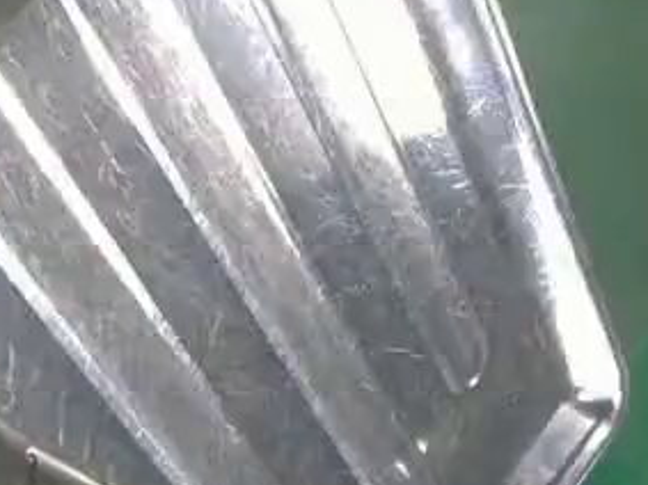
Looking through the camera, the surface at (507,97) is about 11.6 in away.
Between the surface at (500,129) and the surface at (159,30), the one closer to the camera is the surface at (159,30).
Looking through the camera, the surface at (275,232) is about 10.3 in away.
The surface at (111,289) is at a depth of 9.2 in.
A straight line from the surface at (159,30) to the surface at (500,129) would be 4.6 in long.
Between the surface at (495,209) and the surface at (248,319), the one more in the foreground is the surface at (248,319).
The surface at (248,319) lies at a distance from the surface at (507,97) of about 4.1 in.
